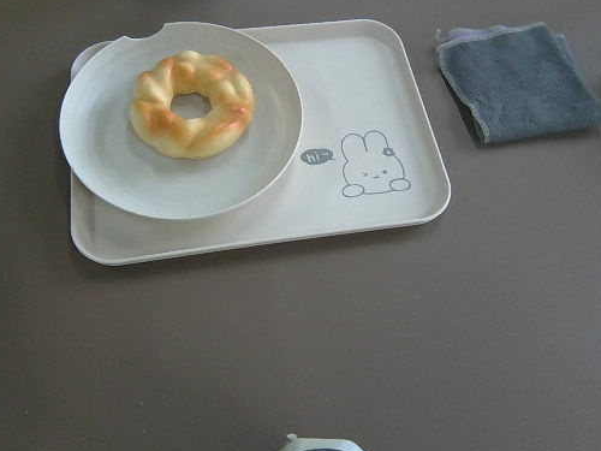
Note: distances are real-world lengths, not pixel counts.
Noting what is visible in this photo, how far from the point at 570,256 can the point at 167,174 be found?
1.047ft

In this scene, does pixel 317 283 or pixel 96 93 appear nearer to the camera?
pixel 317 283

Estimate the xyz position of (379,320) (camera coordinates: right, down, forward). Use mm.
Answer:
(57, 68, 403)

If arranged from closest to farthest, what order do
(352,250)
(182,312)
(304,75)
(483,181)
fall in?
(182,312) < (352,250) < (483,181) < (304,75)

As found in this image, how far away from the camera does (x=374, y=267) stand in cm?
42.1

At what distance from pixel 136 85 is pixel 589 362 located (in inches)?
15.75

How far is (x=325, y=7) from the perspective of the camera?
0.530 metres

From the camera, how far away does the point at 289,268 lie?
1.370ft

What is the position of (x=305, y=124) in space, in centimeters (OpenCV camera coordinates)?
(0.5, -8.6, 47.4)

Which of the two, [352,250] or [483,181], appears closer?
[352,250]

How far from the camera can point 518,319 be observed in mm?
408

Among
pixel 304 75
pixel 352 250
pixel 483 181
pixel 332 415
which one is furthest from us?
pixel 304 75

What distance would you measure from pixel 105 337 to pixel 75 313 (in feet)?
0.096

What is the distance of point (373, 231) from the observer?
1.422 feet

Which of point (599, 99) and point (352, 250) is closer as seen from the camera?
point (352, 250)

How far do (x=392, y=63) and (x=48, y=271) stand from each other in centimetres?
33.7

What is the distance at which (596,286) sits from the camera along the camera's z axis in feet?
1.381

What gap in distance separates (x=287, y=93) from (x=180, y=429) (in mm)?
272

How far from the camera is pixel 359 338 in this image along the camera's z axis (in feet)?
1.303

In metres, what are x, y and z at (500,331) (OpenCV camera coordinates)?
(0.144, 0.076, 0.403)

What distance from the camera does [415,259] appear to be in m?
0.425

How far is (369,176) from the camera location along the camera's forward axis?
45.3 centimetres

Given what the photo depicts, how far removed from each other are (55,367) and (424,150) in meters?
0.324
